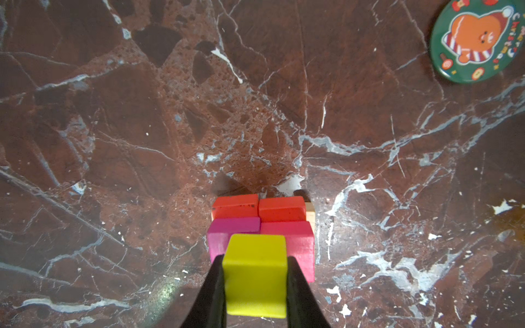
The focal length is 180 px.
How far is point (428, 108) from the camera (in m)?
0.12
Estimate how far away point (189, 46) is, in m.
0.12
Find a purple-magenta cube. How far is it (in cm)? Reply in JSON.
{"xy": [223, 227], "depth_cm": 10.8}
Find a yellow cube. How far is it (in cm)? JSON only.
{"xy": [254, 262], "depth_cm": 8.2}
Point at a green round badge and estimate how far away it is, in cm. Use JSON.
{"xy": [478, 33], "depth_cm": 10.5}
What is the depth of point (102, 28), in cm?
12.3
